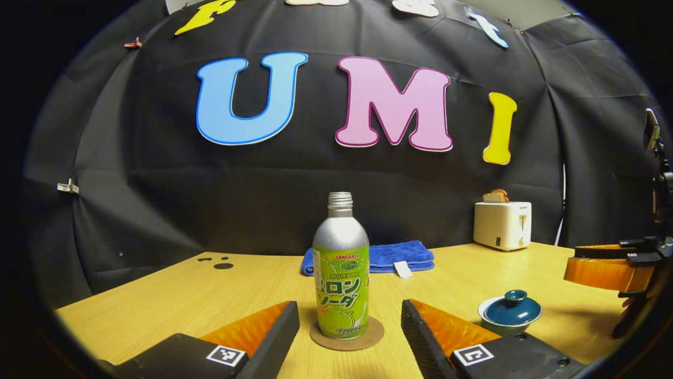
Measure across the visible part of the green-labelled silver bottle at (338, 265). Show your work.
Physical span ~ 5.7 cm
Edge pixels: (313, 265), (369, 265)
Span in the image = 369 - 313 = 56 px
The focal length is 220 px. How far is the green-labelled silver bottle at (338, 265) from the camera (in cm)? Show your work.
Depth = focal length * physical span / span in the image = 220 * 5.7 / 56 = 22.4 cm
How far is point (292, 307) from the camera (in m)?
0.128
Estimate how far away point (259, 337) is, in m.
0.087
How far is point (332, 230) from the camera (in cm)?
21.1
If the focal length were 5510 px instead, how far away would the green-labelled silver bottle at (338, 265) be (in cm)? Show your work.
Depth = focal length * physical span / span in the image = 5510 * 5.7 / 56 = 560.8 cm
